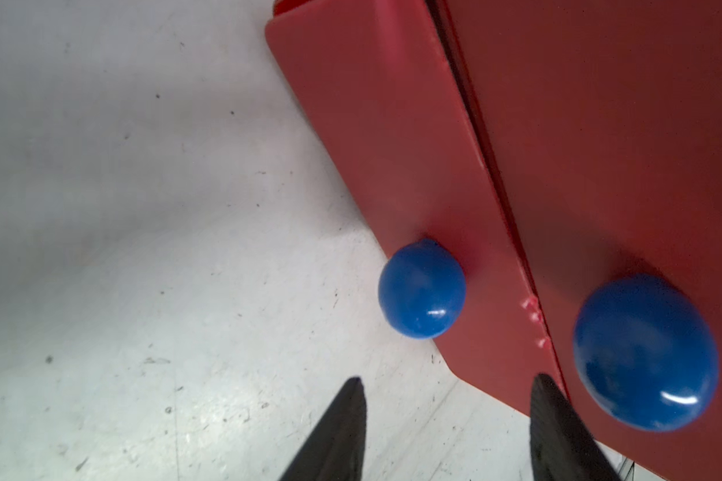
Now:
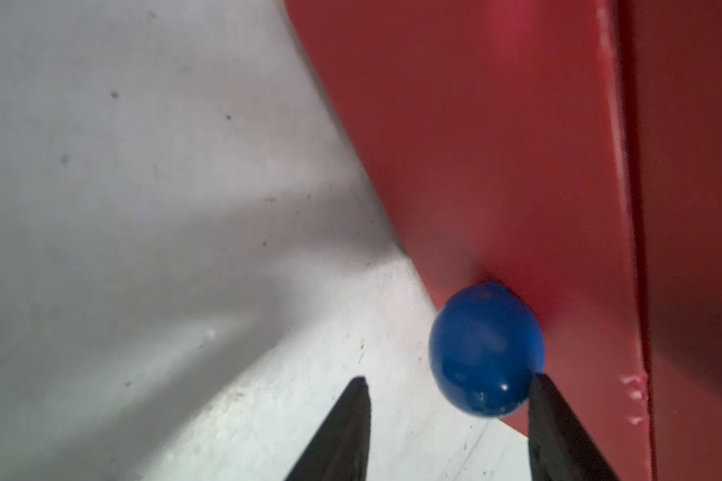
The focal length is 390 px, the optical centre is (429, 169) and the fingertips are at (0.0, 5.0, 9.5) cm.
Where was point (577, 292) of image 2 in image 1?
[488, 246]
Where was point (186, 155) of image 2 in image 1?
[203, 138]
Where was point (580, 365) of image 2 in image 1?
[495, 298]
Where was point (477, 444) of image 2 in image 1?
[445, 399]
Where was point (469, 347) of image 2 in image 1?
[408, 285]
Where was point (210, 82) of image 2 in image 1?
[219, 88]
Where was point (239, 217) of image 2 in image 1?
[239, 184]
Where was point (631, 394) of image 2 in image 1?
[531, 317]
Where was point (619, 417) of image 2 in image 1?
[530, 341]
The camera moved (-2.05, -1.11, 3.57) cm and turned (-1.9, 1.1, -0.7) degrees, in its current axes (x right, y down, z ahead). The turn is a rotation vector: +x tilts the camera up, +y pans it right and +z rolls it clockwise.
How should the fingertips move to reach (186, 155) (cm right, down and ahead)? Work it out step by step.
Same point in image 1: (203, 138)
Lens distortion: small
Without the rotation = (203, 138) rotated by (1.9, -1.1, 0.7) degrees = (193, 122)
Shift in y = 122 - 155 = -33 px
Pixels from centre = 122 - 169 = -47 px
Depth = (focal length * move down - pixels from centre * move ahead) / shift = (390 * (-1.11) - (-47) * 3.57) / (-33) = (-432.9 - (-167.79)) / (-33) = -265.11 / (-33) = 8.0 cm
Right of the camera = (x - centre x) * depth / focal length = (186 - 429) * 8.0 / 390 = -5.0 cm
Down from the camera = (y - centre y) * depth / focal length = (155 - 169) * 8.0 / 390 = -0.3 cm
From the fingertips = (right, down, depth) - fingertips = (-5.0, -0.3, 8.0) - (0.0, 5.0, 9.5) = (-5.0, -5.3, -1.5) cm
Would closing now pinch that exact spot? no
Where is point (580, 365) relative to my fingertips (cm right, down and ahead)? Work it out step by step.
Same point in image 1: (495, 298)
Lens distortion: small
Without the rotation = (495, 298) rotated by (1.9, -1.1, 0.7) degrees = (485, 284)
Shift in x = 485 - 580 = -95 px
Pixels from centre = 485 - 429 = 56 px
Depth = (focal length * move right - pixels from centre * move ahead) / shift = (390 * (-2.05) - 56 * 3.57) / (-95) = (-799.5 - 199.92) / (-95) = -999.42 / (-95) = 10.5 cm
Right of the camera ~ 4.1 cm
Down from the camera ~ 4.9 cm
From the fingertips = (right, down, depth) - fingertips = (4.1, 4.9, 10.5) - (0.0, 5.0, 9.5) = (4.1, -0.1, 1.0) cm
Would closing now pinch that exact spot? maybe
